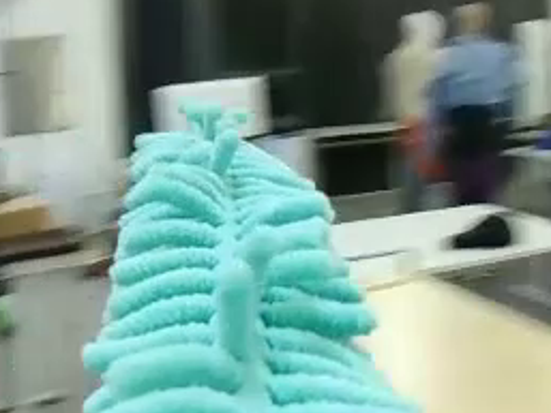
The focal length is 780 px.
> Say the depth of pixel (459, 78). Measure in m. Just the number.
4.58
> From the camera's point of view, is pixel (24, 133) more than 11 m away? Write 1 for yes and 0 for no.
0
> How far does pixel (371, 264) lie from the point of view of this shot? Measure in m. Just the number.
2.00
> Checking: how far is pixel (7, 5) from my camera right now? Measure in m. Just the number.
5.69
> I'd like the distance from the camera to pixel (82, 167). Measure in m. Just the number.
6.18
